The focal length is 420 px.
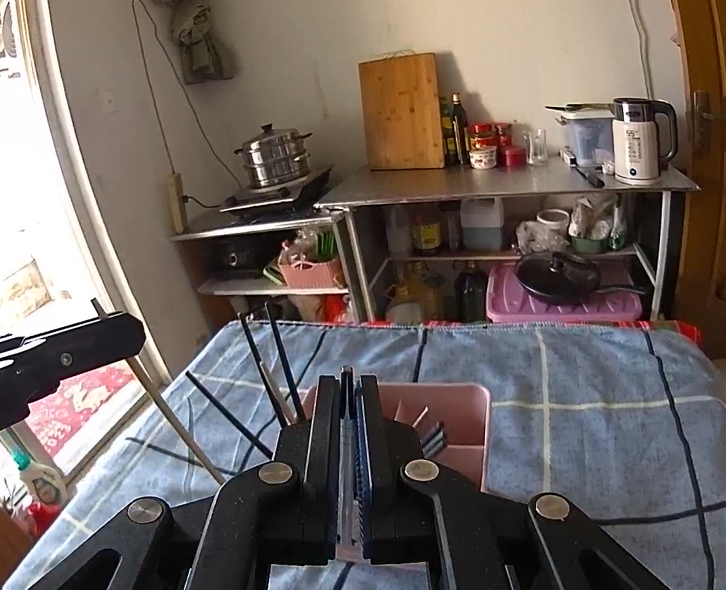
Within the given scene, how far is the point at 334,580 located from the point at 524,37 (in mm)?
1623

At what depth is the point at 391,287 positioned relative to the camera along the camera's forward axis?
1650 millimetres

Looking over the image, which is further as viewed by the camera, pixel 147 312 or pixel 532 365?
pixel 147 312

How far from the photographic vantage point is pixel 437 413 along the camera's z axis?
327 millimetres

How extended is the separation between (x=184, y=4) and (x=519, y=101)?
4.803 ft

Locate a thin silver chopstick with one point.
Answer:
[346,460]

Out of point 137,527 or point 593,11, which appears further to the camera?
point 593,11

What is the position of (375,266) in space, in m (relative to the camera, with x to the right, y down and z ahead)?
(0.046, -0.106, 1.541)

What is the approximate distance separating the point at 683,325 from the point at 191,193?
5.594 ft

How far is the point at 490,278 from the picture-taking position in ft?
4.959

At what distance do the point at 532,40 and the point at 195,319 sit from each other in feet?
5.742

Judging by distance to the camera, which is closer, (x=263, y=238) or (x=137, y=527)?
(x=137, y=527)

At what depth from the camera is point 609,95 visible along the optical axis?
1224 millimetres

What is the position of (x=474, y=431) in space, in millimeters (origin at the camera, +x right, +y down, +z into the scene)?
(90, 110, 317)

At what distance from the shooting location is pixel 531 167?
4.321 ft

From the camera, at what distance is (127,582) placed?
0.156ft

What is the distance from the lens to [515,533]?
0.065m

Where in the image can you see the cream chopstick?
[189,439]

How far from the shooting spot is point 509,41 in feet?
4.130
